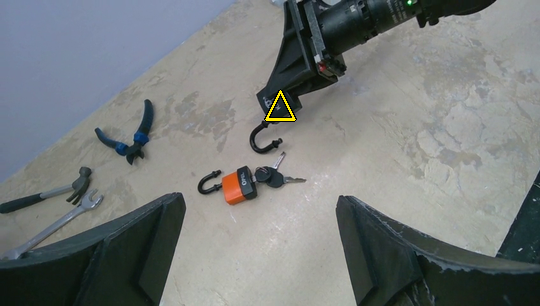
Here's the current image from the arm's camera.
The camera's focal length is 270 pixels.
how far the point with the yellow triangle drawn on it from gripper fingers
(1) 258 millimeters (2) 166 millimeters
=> 1
